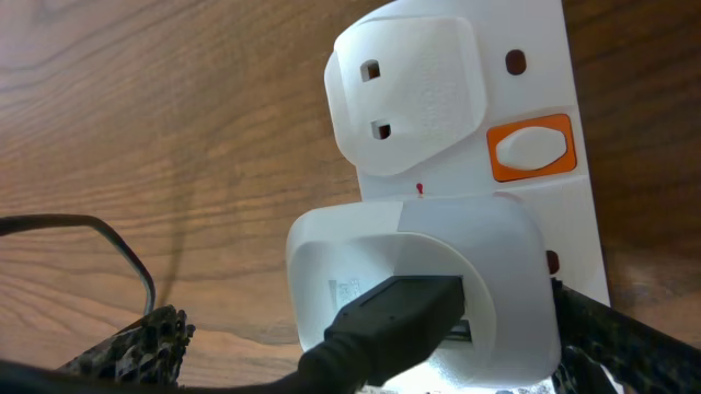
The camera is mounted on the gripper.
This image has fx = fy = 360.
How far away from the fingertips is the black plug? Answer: 4.5 cm
